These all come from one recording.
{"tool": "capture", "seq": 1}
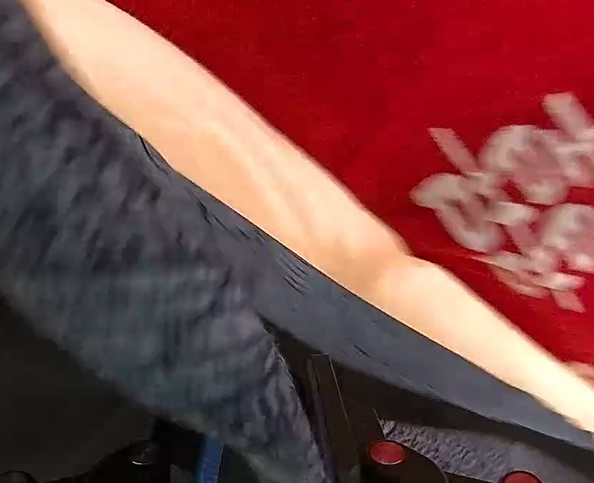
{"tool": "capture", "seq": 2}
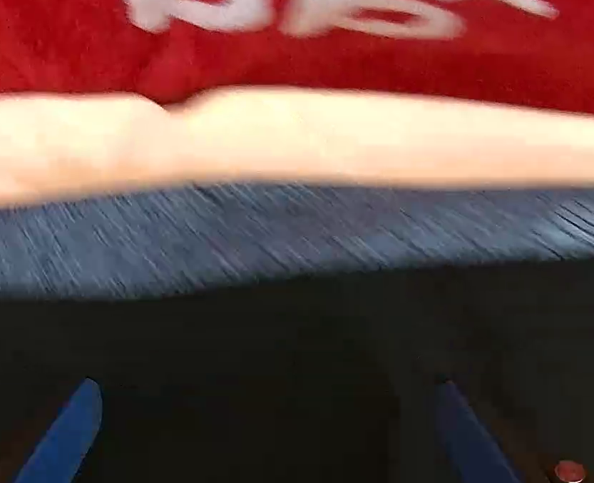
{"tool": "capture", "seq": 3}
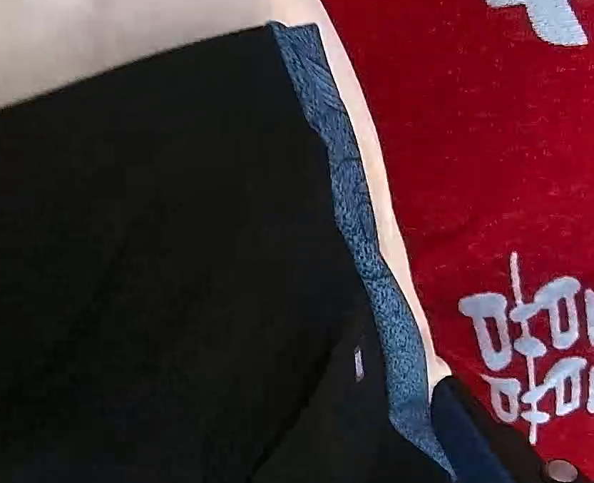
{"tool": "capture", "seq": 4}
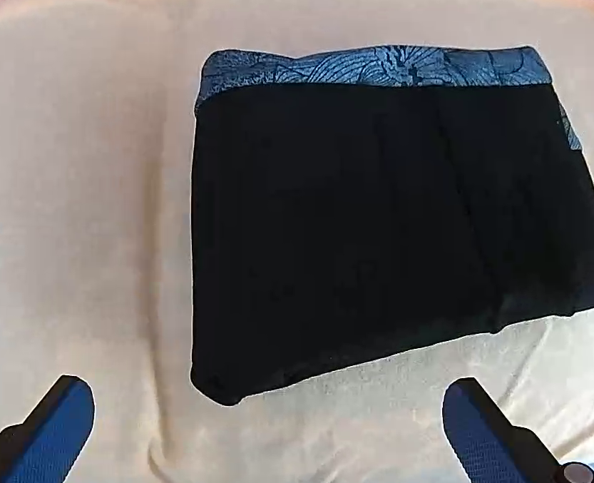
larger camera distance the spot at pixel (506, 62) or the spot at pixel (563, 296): the spot at pixel (506, 62)
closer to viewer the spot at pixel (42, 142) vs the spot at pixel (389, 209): the spot at pixel (389, 209)
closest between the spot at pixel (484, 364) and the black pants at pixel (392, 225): the black pants at pixel (392, 225)
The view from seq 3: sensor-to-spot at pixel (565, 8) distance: 17.4 cm
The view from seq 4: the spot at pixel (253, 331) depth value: 22.7 cm
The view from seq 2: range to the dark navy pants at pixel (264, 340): 13.8 cm
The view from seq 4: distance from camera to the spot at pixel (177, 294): 30.9 cm
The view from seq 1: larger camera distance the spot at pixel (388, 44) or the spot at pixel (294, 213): the spot at pixel (294, 213)
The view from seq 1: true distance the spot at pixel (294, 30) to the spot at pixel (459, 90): 7.3 cm
